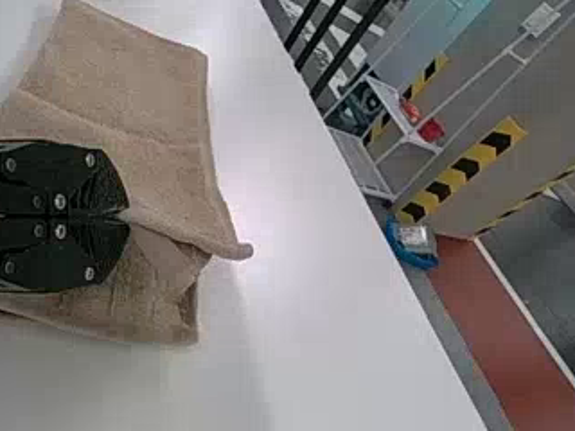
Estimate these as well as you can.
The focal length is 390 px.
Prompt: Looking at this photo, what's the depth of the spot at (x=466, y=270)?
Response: 2.58 m

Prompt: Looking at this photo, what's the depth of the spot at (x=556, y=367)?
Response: 2.39 m

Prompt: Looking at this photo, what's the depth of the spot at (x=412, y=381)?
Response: 0.37 m

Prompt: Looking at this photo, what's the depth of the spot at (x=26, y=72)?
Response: 0.33 m

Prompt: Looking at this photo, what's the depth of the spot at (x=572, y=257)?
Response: 4.14 m

